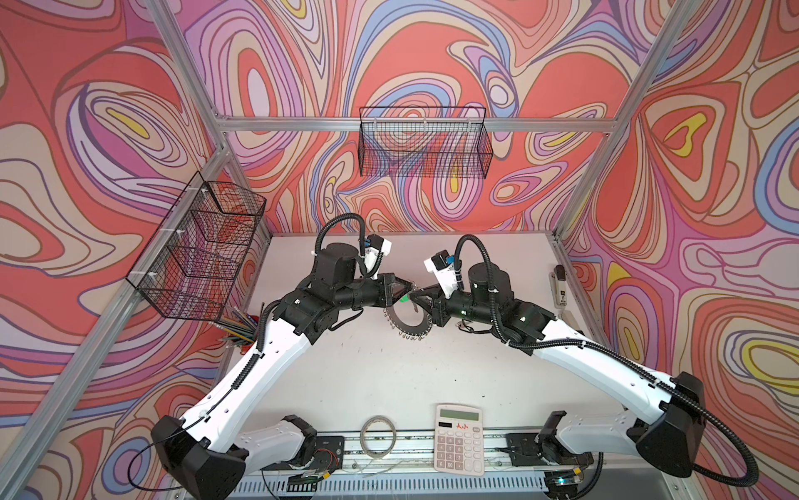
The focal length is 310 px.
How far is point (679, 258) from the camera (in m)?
0.731
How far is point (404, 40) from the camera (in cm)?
79.4
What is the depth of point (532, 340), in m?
0.510
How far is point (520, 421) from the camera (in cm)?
79.8
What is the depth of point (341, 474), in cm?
72.1
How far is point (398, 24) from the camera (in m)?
0.768
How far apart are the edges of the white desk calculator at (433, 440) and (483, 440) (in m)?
0.122
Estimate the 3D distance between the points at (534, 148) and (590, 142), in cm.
16.9
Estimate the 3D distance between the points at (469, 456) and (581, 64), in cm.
106.0
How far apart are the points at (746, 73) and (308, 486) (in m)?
1.276
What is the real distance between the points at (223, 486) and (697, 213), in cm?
103.7
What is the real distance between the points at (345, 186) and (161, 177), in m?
0.538
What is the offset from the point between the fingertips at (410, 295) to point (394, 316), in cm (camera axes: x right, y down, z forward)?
-4.0, 5.8, 5.3
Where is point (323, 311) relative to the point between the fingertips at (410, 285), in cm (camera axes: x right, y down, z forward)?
-14.7, 2.9, -18.3
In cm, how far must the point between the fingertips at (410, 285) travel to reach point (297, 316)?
27.3
